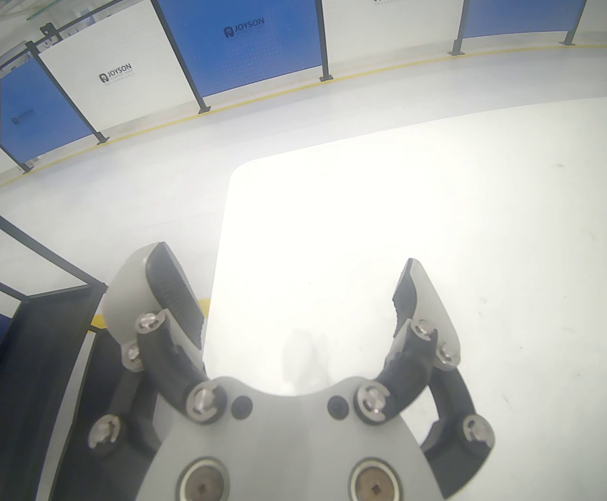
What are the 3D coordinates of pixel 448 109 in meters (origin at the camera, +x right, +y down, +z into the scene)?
(1.183, -1.079, 1.669)

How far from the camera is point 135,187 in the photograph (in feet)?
6.417

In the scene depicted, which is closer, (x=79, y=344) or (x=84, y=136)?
(x=79, y=344)

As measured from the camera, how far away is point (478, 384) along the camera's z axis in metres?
0.181

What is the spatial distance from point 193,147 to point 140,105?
3.882ft

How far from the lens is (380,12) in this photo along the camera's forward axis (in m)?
2.004

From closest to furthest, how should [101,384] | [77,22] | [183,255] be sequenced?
1. [101,384]
2. [183,255]
3. [77,22]

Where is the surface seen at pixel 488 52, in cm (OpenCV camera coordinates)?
(208.6, -213.5, 218.7)

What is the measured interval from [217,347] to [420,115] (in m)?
2.138

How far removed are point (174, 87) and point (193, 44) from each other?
506mm

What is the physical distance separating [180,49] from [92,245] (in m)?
2.113

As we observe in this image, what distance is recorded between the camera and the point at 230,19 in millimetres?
2011

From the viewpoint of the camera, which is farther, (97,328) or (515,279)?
(97,328)

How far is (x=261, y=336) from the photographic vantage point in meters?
0.239

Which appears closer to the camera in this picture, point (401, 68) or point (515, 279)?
point (515, 279)

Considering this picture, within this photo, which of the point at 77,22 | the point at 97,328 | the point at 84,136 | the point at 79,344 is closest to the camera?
the point at 79,344

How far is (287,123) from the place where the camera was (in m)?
2.044

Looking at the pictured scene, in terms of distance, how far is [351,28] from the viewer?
2114 millimetres

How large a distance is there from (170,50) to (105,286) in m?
2.689

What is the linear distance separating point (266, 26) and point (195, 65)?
2.735 feet

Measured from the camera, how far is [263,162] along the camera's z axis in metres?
0.451

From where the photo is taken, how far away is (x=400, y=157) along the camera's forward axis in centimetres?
37.7

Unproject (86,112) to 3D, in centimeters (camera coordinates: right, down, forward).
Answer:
(-253.4, -167.5, 255.1)
